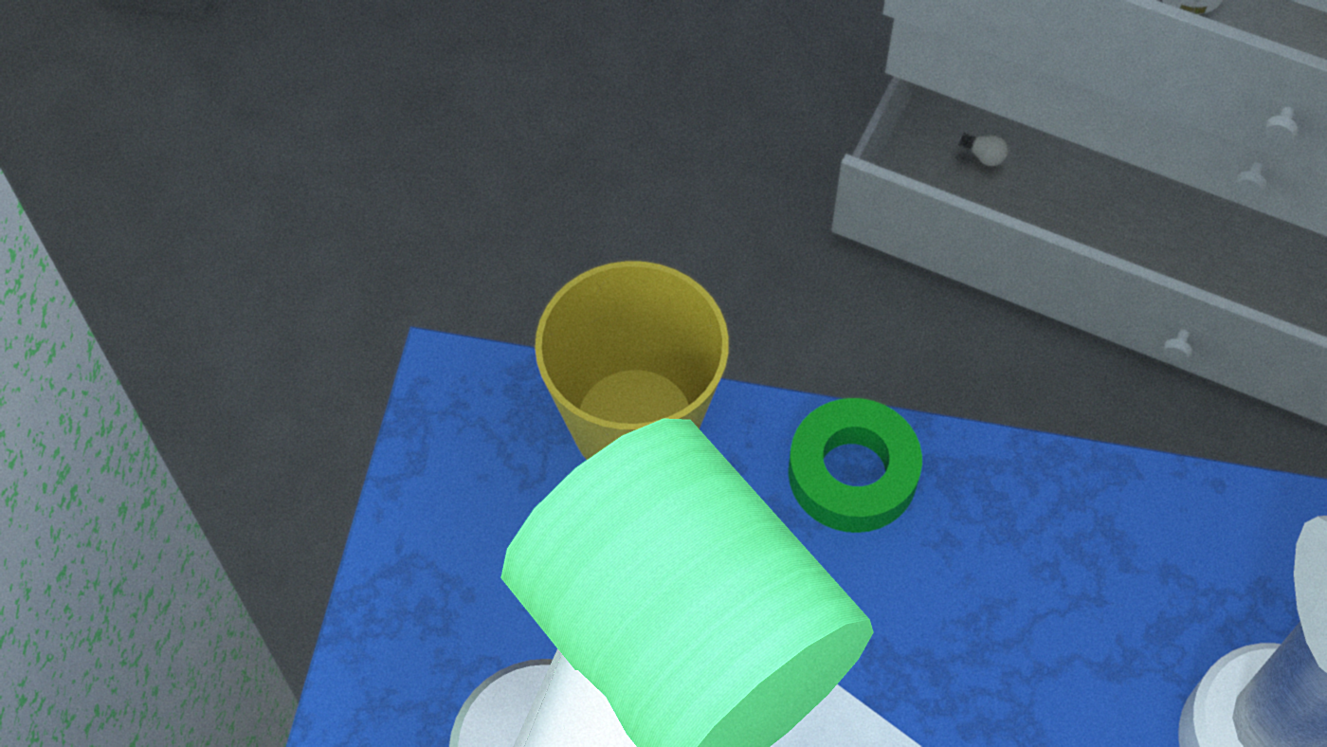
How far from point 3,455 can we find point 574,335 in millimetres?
316

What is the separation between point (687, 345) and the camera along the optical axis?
885mm

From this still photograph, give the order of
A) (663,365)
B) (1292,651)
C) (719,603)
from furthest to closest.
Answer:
(663,365)
(1292,651)
(719,603)

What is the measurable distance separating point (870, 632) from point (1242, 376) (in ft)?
4.956

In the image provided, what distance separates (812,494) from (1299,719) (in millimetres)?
242

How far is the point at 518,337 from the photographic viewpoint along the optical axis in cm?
191.8

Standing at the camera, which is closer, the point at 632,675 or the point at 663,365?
the point at 632,675

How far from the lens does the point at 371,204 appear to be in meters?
1.998

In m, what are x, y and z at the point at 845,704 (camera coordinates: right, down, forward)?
(0.083, 0.152, 0.839)

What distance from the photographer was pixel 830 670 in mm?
440

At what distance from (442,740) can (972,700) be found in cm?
24.3

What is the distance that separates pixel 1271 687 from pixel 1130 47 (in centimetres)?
99.5

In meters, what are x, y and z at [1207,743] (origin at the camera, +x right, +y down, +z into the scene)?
(0.236, 0.161, 0.797)

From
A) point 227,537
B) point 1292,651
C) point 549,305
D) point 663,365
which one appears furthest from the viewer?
point 227,537

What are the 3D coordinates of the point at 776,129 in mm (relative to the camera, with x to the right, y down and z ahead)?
(126, -272, 2045)

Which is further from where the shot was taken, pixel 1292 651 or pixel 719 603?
pixel 1292 651

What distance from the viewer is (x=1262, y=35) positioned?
1.733 metres

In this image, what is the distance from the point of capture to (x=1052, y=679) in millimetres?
846

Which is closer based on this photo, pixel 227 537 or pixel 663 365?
pixel 663 365

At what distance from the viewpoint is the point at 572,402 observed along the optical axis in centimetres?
89.7

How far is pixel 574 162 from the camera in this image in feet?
6.640

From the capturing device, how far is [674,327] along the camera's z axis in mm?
884

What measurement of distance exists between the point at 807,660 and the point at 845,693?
0.436 m
